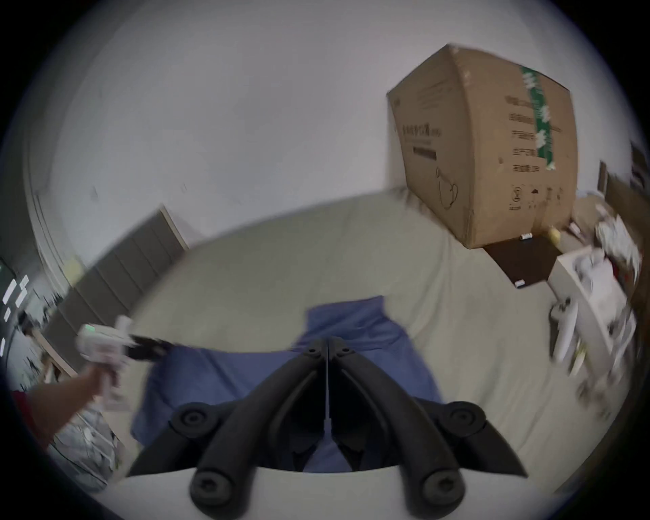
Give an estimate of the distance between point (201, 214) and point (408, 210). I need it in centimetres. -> About 117.3 cm apart.
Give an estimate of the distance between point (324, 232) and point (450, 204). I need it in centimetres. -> About 42.0 cm apart.
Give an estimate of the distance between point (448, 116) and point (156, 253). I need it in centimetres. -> About 151.4 cm apart.
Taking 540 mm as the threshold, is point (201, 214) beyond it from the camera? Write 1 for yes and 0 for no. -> 1
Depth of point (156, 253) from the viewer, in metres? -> Somewhere near 0.908 m.
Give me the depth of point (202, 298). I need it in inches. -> Roughly 21.2 in.
